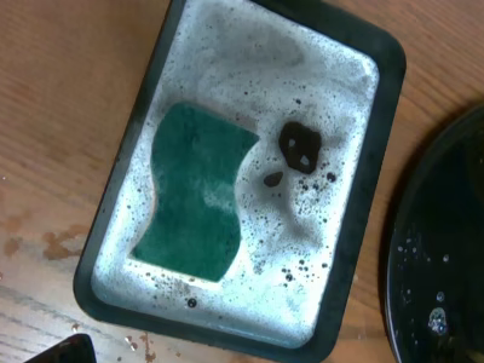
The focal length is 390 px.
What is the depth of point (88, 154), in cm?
28.6
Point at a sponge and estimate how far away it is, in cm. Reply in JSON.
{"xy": [191, 186], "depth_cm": 27.4}
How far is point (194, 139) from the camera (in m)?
0.28
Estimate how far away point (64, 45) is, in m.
0.28
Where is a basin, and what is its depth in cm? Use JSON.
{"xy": [207, 335], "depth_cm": 28.7}
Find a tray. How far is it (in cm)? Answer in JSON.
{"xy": [419, 304], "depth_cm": 35.0}
